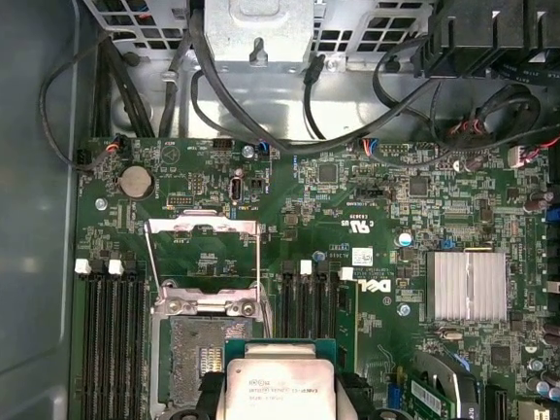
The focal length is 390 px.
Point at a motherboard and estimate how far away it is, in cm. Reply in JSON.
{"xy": [401, 264], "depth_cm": 24.3}
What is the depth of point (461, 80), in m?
0.25
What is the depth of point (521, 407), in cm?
23.6
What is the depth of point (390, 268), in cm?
24.4
